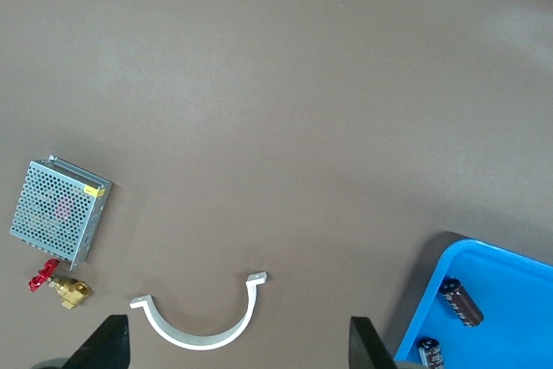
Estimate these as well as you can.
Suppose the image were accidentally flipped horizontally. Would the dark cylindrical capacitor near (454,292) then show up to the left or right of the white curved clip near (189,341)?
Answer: Left
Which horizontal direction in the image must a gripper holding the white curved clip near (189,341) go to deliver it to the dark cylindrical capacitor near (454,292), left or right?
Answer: Right
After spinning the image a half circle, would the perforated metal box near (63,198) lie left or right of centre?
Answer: Right
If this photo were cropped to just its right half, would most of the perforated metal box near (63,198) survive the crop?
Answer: No
